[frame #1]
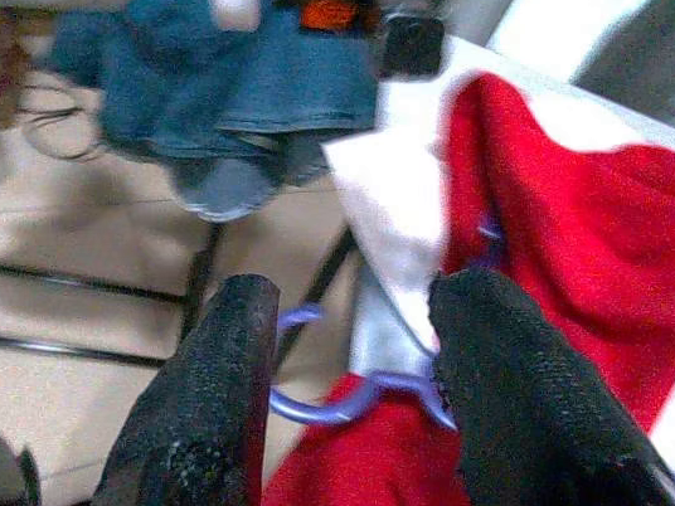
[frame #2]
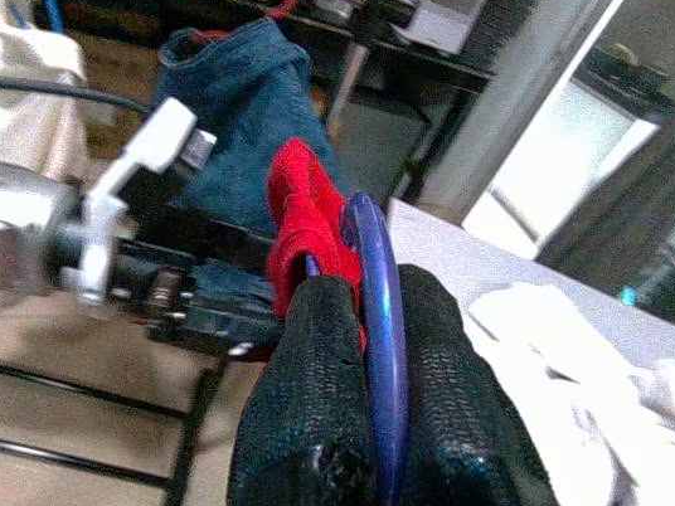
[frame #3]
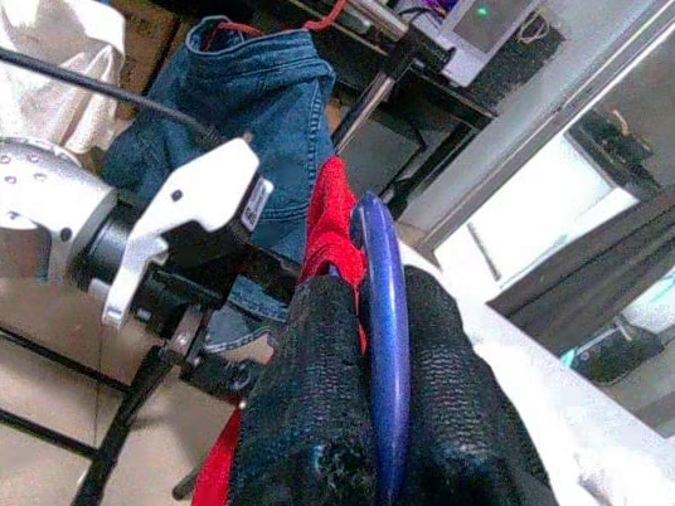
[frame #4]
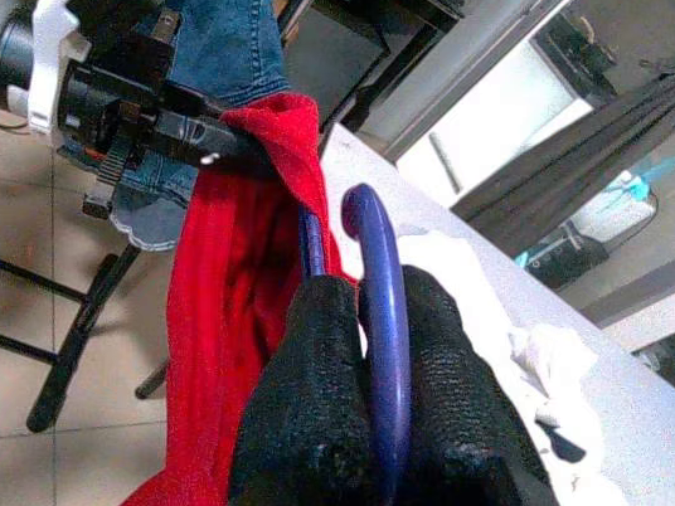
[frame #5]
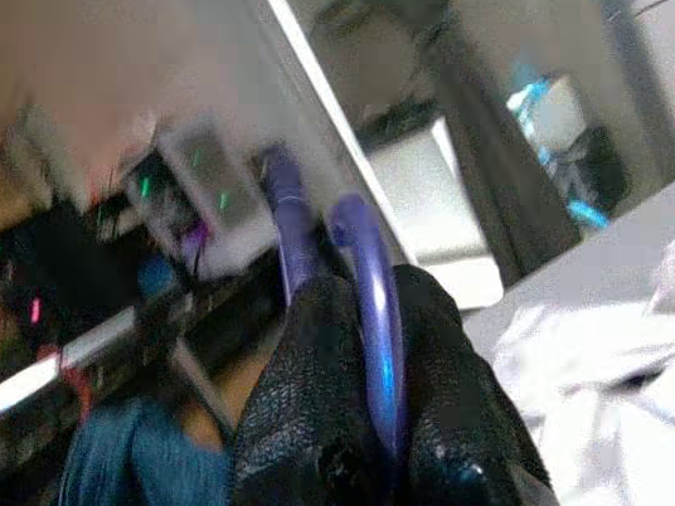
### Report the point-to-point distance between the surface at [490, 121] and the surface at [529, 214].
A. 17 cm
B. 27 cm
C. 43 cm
B. 27 cm

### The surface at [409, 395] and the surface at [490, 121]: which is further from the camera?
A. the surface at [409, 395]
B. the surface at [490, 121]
B. the surface at [490, 121]

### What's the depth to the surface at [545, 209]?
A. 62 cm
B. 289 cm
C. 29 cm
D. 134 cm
D. 134 cm

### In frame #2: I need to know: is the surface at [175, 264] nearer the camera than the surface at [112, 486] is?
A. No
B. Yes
B. Yes

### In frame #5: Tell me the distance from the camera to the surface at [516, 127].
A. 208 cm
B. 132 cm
B. 132 cm

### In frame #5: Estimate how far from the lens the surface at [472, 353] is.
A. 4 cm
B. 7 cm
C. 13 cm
B. 7 cm

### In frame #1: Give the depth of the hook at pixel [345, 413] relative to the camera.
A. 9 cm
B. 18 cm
B. 18 cm

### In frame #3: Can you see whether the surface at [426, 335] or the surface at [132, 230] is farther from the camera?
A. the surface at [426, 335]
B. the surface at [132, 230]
B. the surface at [132, 230]

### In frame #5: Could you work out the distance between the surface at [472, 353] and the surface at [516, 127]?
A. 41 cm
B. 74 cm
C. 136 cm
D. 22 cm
C. 136 cm

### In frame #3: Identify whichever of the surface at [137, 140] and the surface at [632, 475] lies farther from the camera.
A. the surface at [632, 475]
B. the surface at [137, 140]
B. the surface at [137, 140]

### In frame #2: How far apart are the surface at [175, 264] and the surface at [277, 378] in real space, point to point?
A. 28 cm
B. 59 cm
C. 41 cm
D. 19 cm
D. 19 cm

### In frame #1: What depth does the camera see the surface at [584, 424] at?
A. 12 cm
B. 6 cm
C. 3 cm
B. 6 cm

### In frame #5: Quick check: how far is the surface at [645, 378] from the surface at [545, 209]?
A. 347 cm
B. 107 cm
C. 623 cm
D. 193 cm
B. 107 cm

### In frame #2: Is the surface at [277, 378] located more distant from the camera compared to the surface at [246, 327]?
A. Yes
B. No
B. No

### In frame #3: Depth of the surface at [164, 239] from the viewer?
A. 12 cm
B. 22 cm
B. 22 cm

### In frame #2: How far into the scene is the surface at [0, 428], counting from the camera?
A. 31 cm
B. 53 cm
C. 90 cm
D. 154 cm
C. 90 cm

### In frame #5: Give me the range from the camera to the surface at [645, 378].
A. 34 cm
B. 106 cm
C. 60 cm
A. 34 cm

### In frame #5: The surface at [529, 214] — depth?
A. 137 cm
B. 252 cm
A. 137 cm

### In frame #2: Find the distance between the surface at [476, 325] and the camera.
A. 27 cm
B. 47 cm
B. 47 cm

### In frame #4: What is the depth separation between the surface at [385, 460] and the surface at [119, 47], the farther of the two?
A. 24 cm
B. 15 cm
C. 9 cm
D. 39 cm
B. 15 cm

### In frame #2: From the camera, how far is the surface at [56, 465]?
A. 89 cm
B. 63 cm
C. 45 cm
A. 89 cm

